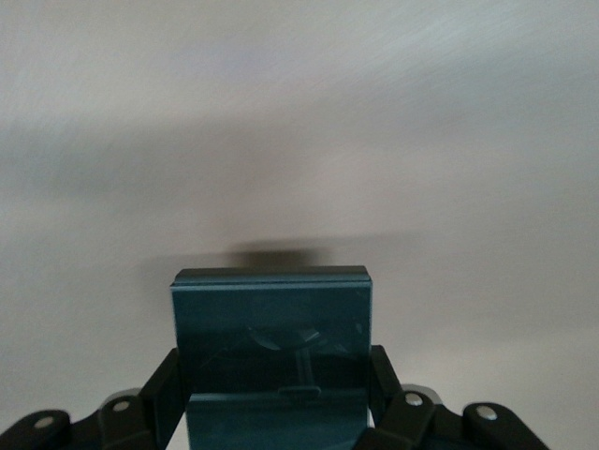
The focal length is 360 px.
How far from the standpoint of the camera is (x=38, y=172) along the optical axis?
0.472ft

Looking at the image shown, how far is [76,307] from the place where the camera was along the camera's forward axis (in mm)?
162

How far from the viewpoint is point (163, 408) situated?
0.123m

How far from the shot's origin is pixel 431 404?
0.107 metres

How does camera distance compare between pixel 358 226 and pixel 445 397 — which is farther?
pixel 445 397

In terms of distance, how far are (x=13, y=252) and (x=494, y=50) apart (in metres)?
0.217

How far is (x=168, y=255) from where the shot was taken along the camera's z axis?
0.159 m

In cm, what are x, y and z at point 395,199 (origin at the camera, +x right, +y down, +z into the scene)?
(4.2, -1.2, 16.1)

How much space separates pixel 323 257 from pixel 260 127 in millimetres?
64

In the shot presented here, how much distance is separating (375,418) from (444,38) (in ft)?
0.480

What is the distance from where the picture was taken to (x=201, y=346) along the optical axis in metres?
0.126

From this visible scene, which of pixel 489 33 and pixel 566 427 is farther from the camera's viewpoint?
pixel 566 427

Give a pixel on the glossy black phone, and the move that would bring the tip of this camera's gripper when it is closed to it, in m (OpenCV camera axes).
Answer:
(271, 328), offset (0.000, -0.024, -0.038)

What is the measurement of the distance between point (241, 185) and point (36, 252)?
93mm

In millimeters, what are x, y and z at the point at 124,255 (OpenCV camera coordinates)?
(-78, 13, 157)

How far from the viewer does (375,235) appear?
0.545ft

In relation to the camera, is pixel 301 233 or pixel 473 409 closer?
pixel 473 409

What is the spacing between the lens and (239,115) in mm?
144
